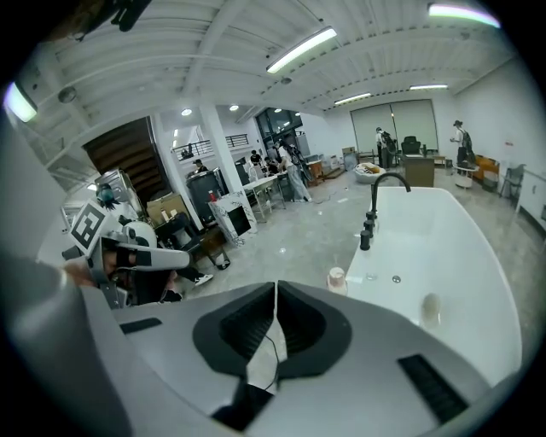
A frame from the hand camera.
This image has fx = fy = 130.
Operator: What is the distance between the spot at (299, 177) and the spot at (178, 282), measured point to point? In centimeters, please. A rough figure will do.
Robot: Close to 306cm.
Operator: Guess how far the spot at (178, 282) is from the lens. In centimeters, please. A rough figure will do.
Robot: Around 159cm.
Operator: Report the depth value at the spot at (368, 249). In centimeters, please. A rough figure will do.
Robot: Around 52cm.
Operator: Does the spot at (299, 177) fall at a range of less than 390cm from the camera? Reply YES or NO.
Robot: YES
